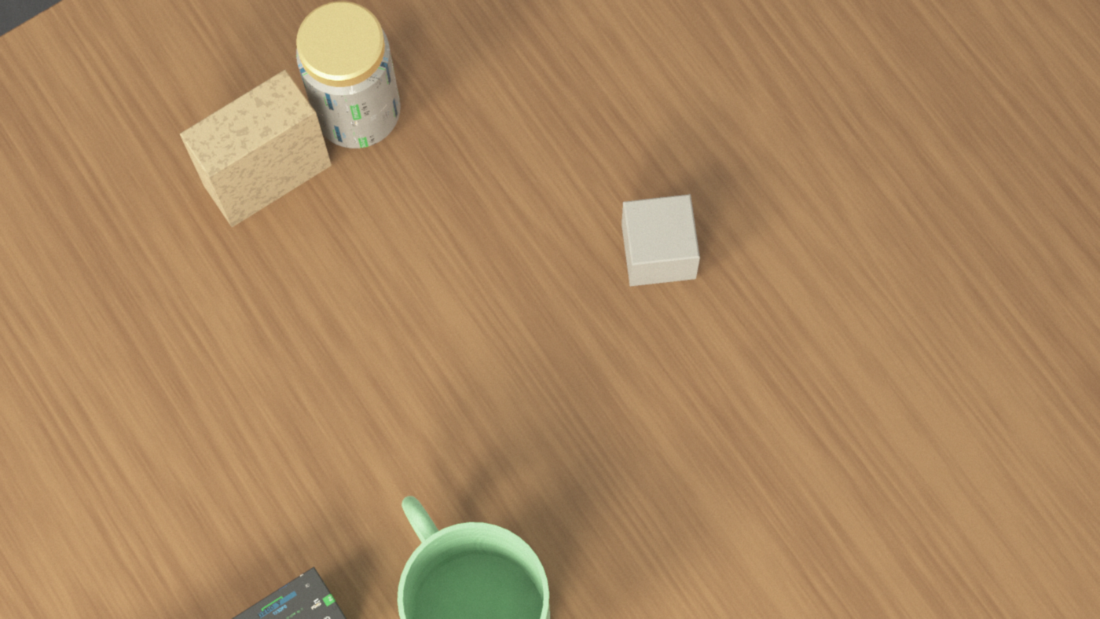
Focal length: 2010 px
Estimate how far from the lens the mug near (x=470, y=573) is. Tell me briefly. Depth: 1.28 metres.
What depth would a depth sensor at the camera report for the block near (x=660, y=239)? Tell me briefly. Roughly 1.31 metres.
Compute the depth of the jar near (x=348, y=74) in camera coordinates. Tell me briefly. About 1.27 metres.
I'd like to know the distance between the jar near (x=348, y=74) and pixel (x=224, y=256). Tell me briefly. About 0.17 metres, straight-line.
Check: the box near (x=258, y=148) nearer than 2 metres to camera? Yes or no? yes
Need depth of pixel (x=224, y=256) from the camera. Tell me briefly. 1.36 metres.
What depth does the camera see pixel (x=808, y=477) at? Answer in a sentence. It's 1.30 metres away.
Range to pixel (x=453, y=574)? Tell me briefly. About 1.28 metres from the camera.
